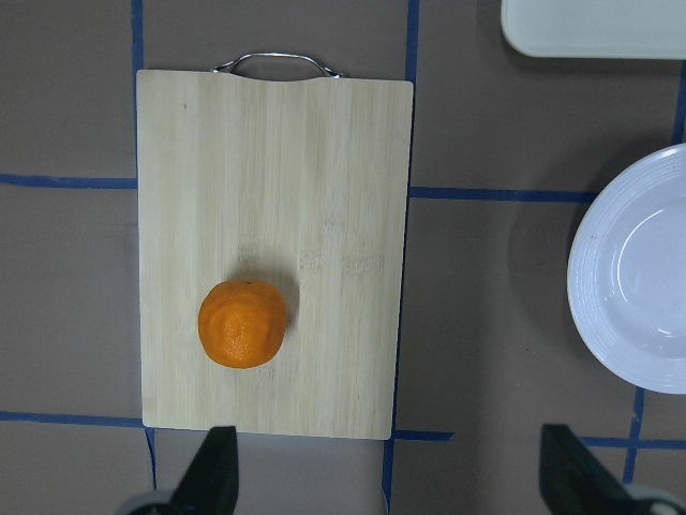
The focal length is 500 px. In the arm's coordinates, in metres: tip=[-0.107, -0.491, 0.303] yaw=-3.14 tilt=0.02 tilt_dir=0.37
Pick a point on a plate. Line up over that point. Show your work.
Plate: pixel (627, 256)
Spot straight below the gripper: (366, 282)
Gap right in the picture: about 0.237 m
Gap up in the picture: about 0.020 m
Picture right, in the arm's axes = (cos(yaw), sin(yaw)) = (cos(-3.14), sin(-3.14)) = (-1.000, -0.002)
Picture up, in the arm's axes = (-sin(yaw), cos(yaw)) = (0.002, -1.000)
Move = gap right * picture right + gap up * picture up = 0.237 * (-1.000, -0.002) + 0.020 * (0.002, -1.000) = (-0.237, -0.020) m
Goal = tip + move = (-0.107, -0.491) + (-0.237, -0.020) = (-0.344, -0.511) m
Length of the move = sqrt((-0.237)^2 + (-0.020)^2) = 0.238 m
Already lined up (within 0.02 m)? 0.238 >= 0.02, so no
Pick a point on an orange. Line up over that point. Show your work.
Orange: pixel (243, 313)
Spot straight below the gripper: (366, 282)
Gap right in the picture: about -0.100 m
Gap up in the picture: about -0.012 m
Picture right, in the arm's axes = (cos(yaw), sin(yaw)) = (cos(-3.14), sin(-3.14)) = (-1.000, -0.002)
Picture up, in the arm's axes = (-sin(yaw), cos(yaw)) = (0.002, -1.000)
Move = gap right * picture right + gap up * picture up = -0.100 * (-1.000, -0.002) + (-0.012) * (0.002, -1.000) = (0.100, 0.012) m
Goal = tip + move = (-0.107, -0.491) + (0.100, 0.012) = (-0.007, -0.479) m
Length of the move = sqrt(0.100^2 + 0.012^2) = 0.101 m
Already lined up (within 0.02 m)? 0.101 >= 0.02, so no
